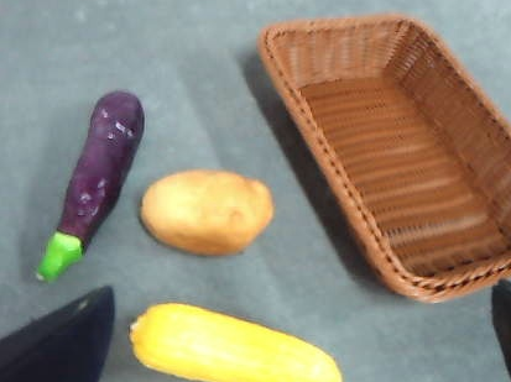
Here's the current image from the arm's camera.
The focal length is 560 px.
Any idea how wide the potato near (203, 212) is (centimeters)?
around 5.9 cm
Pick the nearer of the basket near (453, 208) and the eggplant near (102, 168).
the eggplant
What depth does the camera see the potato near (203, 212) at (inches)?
around 15.1 in
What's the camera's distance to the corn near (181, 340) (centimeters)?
around 33.6 cm
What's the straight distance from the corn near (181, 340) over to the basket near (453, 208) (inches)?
around 11.1 in
